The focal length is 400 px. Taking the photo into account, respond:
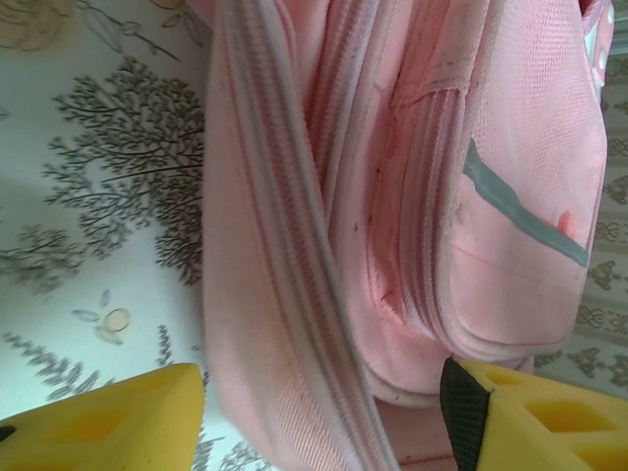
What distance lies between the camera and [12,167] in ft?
0.32

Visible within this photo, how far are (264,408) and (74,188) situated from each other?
7.9 cm

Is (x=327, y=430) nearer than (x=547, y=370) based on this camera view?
Yes

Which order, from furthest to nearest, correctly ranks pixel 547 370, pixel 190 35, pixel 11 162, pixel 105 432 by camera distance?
pixel 547 370
pixel 190 35
pixel 11 162
pixel 105 432

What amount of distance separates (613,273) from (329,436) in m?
0.69

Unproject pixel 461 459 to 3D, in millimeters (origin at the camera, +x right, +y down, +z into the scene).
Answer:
(32, 48, 84)

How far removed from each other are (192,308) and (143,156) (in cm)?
5.6

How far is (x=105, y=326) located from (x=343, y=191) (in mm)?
83

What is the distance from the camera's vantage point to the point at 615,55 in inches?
25.72

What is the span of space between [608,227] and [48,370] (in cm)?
74.6

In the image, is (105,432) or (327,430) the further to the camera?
(327,430)

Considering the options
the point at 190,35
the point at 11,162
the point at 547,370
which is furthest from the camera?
the point at 547,370

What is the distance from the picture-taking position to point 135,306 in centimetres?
12.7

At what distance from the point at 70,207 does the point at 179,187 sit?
3.4 cm

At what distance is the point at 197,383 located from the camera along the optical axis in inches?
3.50

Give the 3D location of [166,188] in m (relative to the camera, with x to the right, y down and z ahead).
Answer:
(-0.048, -0.015, 0.129)

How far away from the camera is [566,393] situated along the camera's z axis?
7.2 centimetres

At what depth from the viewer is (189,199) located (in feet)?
0.45

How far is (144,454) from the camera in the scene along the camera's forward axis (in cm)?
6.4

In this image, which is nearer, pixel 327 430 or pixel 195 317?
pixel 327 430

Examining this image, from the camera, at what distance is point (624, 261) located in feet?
1.96

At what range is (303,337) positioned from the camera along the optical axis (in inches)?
3.60

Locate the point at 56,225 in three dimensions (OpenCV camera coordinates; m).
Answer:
(-0.069, -0.003, 0.106)
